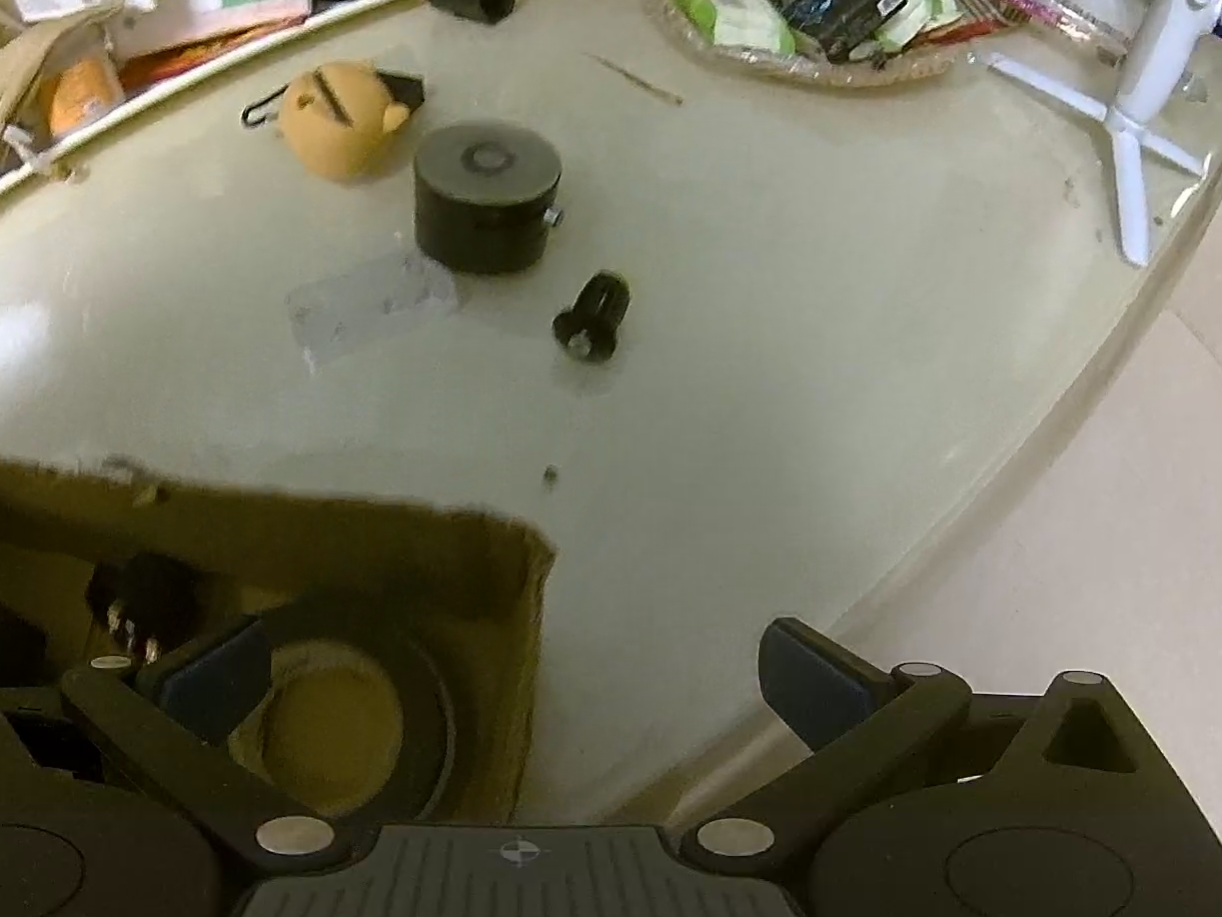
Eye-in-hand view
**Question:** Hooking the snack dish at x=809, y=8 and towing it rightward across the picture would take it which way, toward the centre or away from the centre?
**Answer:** away from the centre

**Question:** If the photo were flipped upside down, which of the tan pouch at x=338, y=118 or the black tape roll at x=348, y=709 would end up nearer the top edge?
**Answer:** the black tape roll

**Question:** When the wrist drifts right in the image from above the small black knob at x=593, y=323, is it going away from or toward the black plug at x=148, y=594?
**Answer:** away from

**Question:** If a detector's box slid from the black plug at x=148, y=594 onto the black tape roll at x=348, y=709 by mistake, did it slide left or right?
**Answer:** right

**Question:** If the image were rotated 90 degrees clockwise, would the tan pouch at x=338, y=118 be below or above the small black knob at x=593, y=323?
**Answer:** above

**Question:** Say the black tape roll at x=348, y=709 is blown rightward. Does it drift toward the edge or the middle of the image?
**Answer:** the middle

